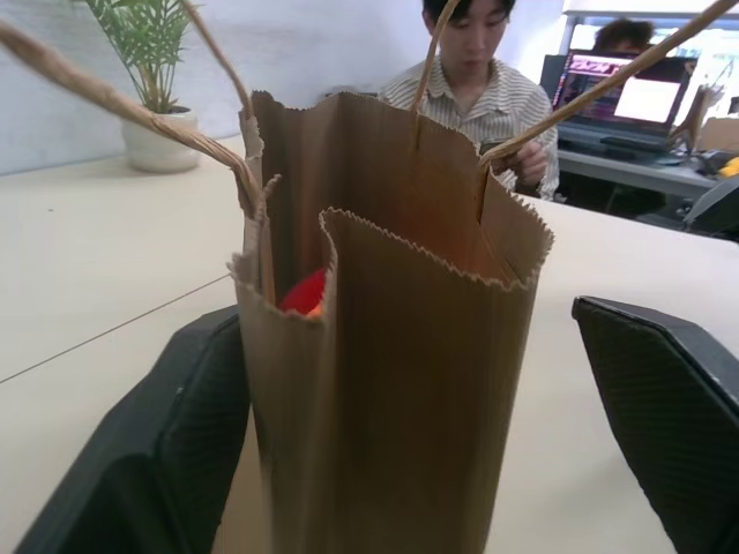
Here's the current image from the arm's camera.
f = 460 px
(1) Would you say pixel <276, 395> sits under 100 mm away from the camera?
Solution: Yes
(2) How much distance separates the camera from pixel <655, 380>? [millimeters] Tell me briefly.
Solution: From where the picture was taken, pixel <655, 380> is about 72 mm away.
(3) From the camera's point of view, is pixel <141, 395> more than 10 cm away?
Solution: No
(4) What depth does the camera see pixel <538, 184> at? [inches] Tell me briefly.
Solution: Relative to the camera, pixel <538, 184> sits at a depth of 35.2 in.
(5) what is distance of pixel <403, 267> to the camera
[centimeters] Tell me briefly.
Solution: Pixel <403, 267> lies at roughly 7.1 cm from the camera.
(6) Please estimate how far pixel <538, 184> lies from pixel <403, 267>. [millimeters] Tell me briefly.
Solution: The actual distance between pixel <538, 184> and pixel <403, 267> is close to 905 mm.
